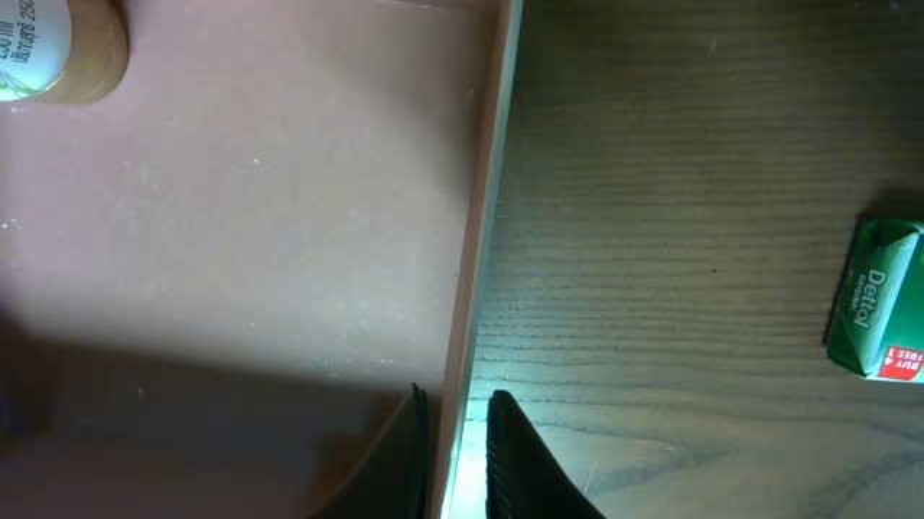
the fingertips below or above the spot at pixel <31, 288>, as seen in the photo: Below.
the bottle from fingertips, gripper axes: 119 mm left, 74 mm up, 82 mm forward.
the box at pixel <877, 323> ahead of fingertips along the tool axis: 66 mm.
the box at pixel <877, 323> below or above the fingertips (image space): Above.
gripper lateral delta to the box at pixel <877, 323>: 145 mm right.
